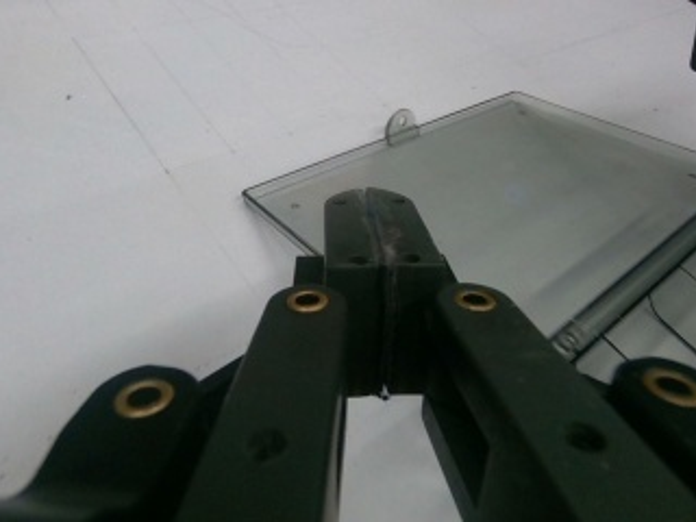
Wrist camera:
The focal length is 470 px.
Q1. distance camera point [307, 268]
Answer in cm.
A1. around 9.7 centimetres

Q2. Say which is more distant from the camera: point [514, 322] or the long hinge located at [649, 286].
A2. the long hinge located at [649, 286]

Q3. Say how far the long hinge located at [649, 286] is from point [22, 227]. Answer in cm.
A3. around 21.0 centimetres

